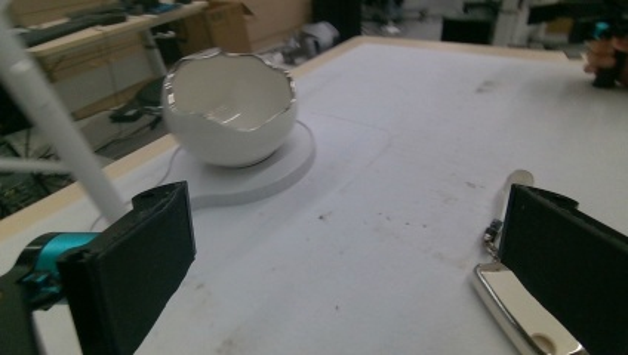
(1) If the goal is to get the fob nearer the photo's vertical midline, should I tap its right or left side?
Solution: right
(2) If a printed copy of the photo were rotated by 180 degrees once, where would the fob be, left or right?
Solution: left
